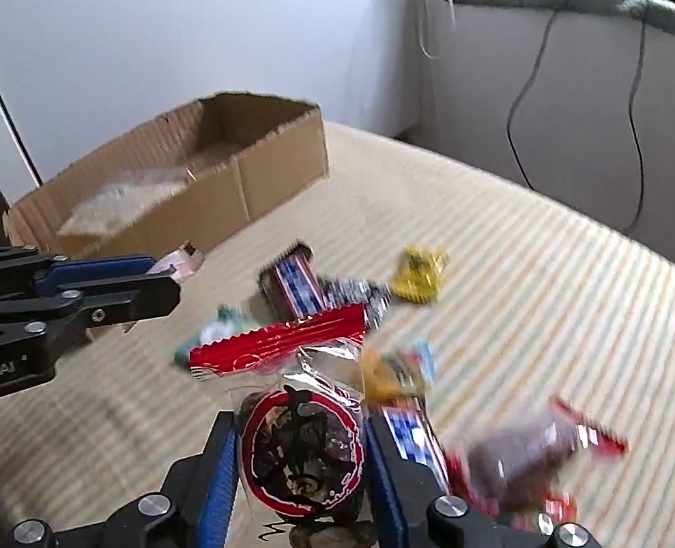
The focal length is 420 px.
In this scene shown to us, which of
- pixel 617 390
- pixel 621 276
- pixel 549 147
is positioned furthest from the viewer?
pixel 549 147

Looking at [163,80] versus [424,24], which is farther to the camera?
[424,24]

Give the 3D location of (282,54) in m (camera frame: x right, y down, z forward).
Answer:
(-0.063, -0.284, 0.486)

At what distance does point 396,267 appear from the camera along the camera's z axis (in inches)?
10.58

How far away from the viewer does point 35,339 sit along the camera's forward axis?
0.098m

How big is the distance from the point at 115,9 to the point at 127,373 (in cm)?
35.4

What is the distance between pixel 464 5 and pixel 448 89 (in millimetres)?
150

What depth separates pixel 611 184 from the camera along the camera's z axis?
0.516 metres

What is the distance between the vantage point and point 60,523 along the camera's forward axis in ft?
0.493

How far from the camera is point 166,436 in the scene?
0.189m

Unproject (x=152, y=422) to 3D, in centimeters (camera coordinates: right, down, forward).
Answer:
(-9.6, 7.7, 19.6)

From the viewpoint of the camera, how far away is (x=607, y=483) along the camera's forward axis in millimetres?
150

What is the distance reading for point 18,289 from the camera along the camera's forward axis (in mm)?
149

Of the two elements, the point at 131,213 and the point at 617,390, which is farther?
the point at 131,213

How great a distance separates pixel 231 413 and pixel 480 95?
0.634 metres

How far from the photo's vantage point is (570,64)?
0.462m

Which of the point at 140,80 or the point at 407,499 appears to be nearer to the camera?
the point at 407,499

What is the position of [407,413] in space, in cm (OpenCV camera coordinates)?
(3.1, 6.0, 17.4)

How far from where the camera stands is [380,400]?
0.599ft

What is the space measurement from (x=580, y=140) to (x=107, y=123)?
60.1 centimetres

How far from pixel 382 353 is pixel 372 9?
1.813 ft

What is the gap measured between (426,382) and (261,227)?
0.601 ft

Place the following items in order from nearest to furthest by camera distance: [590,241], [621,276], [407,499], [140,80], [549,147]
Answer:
[407,499], [621,276], [590,241], [140,80], [549,147]
